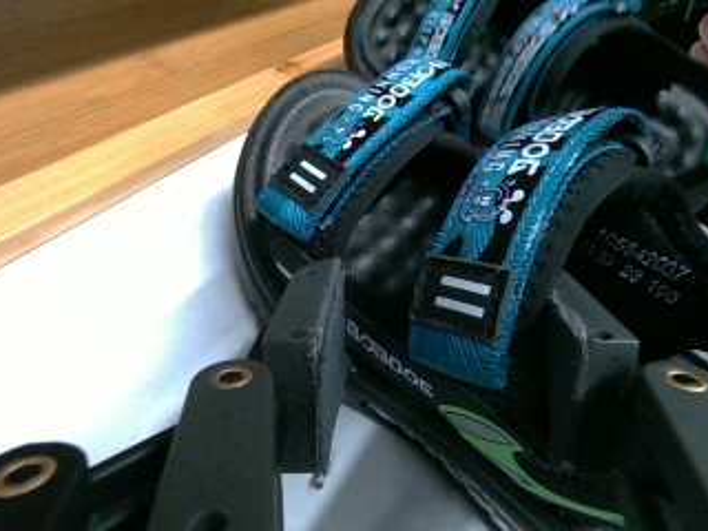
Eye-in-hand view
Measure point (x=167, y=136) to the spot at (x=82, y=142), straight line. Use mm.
Straight line: 29mm.
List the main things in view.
A pair of black sandals with patterned straps, a white surface, a wooden surface or edge, and the dark gripper jaws.
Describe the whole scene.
Black sandals with blue patterned straps rest on a white surface, with light brown wood behind them. The dark jaws of a gripper reach in from the bottom of the view, on either side of part of the nearer sandal. White lettering and a green curved design can be seen on the side of that sandal.
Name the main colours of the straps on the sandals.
Blue and black.
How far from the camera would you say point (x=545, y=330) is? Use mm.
Approximately 81mm.
